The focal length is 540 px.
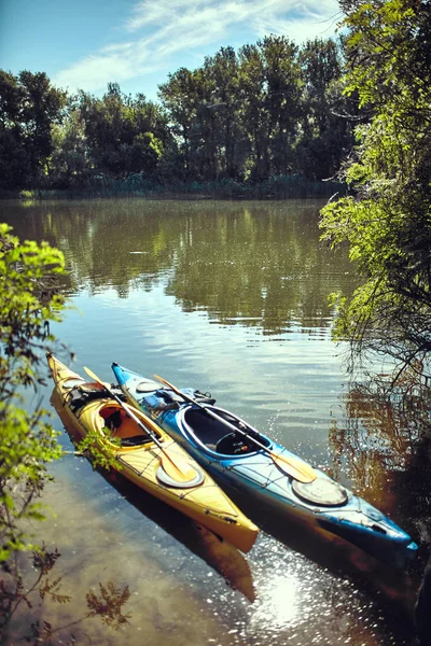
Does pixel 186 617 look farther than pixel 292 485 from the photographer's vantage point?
No

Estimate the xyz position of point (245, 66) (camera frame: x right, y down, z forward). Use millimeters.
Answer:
(3094, -26836, 56250)

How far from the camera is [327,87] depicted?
55.5 metres

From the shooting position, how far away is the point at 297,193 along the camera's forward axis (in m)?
51.6

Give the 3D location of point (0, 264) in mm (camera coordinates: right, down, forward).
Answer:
(-1249, -341, 3131)

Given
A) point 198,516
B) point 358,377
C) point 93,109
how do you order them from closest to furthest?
point 198,516 < point 358,377 < point 93,109

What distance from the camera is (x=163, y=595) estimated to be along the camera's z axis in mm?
5051

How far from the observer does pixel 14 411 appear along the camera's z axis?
2879 mm

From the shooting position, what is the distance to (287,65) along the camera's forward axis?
181 feet

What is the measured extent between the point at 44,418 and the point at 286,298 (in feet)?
26.5

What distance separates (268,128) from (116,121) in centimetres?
1716

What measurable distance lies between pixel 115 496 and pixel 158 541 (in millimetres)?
1058

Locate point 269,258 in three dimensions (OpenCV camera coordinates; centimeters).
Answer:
(210, -248, 2083)

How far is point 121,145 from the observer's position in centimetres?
6019

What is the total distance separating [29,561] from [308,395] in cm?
517

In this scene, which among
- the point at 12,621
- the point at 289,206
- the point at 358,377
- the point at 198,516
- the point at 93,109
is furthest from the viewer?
the point at 93,109

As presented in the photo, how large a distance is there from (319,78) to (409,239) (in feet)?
182

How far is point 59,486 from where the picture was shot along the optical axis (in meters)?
6.87

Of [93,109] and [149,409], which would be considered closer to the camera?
[149,409]

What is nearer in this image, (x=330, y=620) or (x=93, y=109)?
(x=330, y=620)

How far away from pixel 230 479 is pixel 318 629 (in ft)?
7.13

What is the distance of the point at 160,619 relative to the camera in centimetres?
477

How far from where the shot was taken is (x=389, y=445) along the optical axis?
7621 mm
